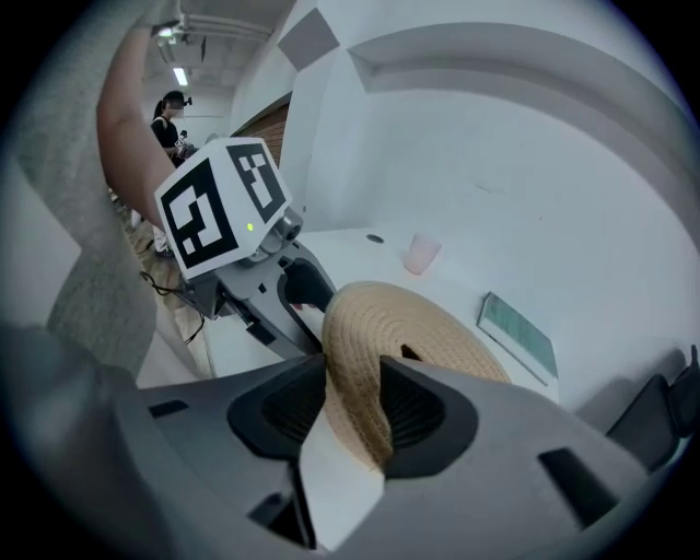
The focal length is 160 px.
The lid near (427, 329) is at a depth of 0.15 metres.
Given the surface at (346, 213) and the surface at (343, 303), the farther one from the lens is the surface at (346, 213).
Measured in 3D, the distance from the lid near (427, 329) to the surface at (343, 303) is 0.09 metres.
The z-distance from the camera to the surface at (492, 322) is 0.30 metres.
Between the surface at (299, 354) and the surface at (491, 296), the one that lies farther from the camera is the surface at (491, 296).
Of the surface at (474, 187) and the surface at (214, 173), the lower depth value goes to the surface at (214, 173).
